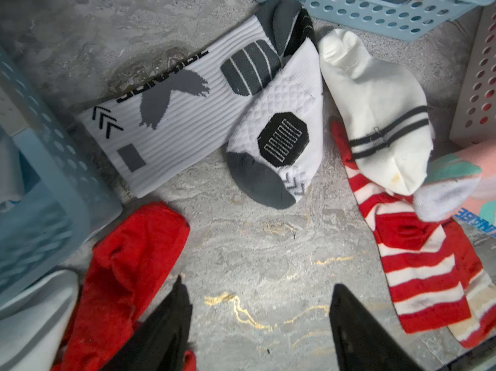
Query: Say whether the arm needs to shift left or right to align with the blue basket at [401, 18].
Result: Aligning the TCP with the blue basket at [401, 18] requires a shift to the right.
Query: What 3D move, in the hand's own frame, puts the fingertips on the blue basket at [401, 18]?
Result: In the end effector's frame, the offset from the fingertips to the blue basket at [401, 18] is 5.6 inches right, 4.4 inches up and 8.3 inches forward.
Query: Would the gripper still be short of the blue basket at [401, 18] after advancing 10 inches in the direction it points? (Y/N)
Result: N
